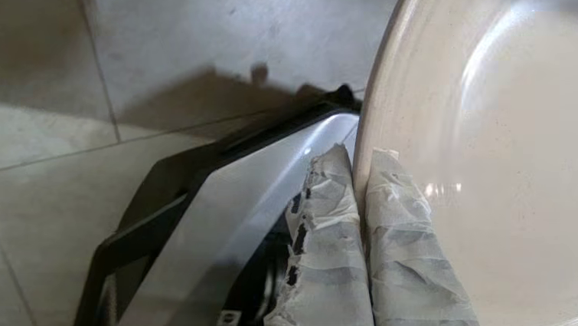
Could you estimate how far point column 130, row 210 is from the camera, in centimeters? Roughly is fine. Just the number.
69
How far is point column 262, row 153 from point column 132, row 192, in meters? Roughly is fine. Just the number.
0.31
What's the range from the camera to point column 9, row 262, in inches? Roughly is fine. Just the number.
28
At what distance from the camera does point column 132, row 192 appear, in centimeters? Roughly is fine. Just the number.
74
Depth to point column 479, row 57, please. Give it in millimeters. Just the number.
155
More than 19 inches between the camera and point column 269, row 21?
yes
